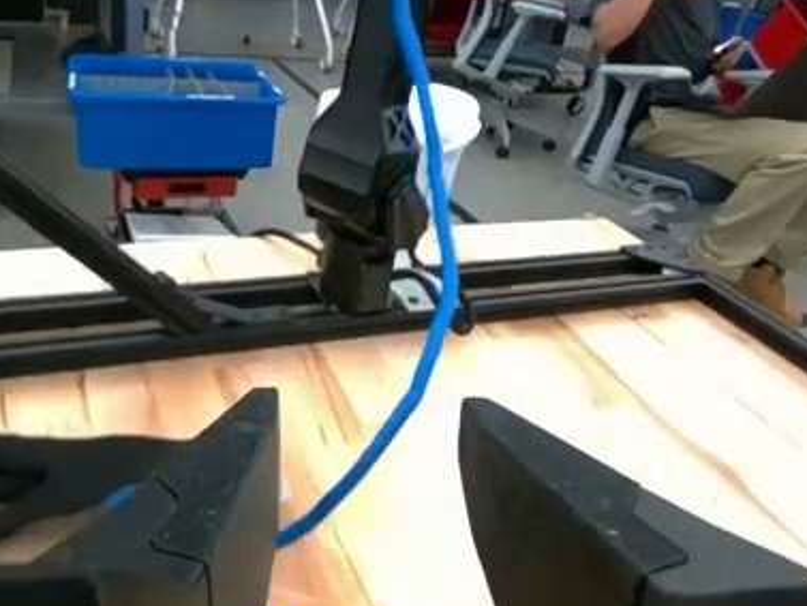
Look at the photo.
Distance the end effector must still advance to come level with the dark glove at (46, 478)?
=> 21.3cm along the approach axis.
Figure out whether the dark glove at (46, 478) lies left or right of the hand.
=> Left, I think.
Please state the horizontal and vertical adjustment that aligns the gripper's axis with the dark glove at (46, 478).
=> It's 15.0cm to the left and 15.9cm down in the gripper's frame.
